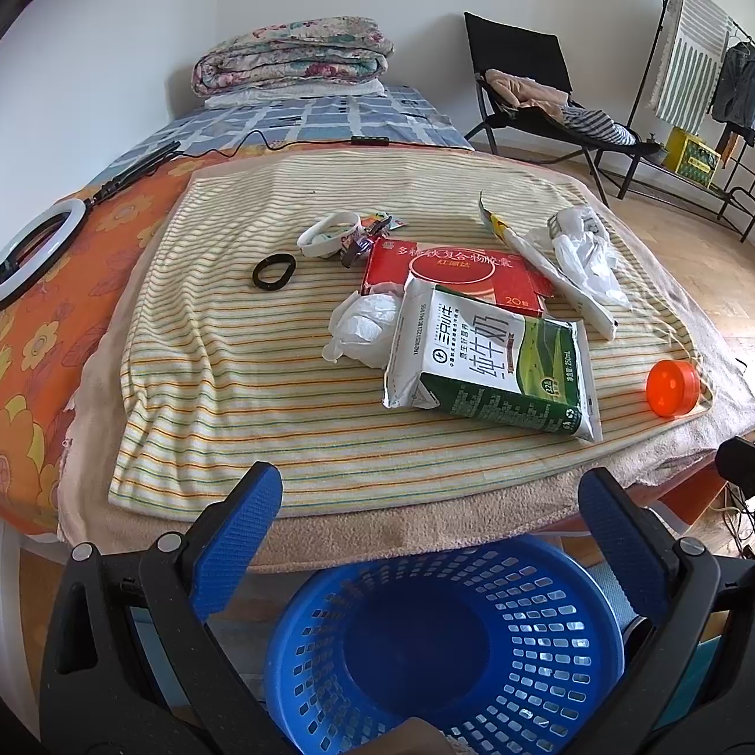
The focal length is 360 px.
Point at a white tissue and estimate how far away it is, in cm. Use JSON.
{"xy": [362, 325], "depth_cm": 21.3}
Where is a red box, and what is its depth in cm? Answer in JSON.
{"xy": [501, 278], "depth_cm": 28.2}
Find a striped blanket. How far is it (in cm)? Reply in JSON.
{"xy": [226, 378], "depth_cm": 20.6}
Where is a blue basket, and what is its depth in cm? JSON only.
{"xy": [498, 643], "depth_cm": 33.5}
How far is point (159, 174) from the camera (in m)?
0.439
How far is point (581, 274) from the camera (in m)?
0.296
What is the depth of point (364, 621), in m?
0.369
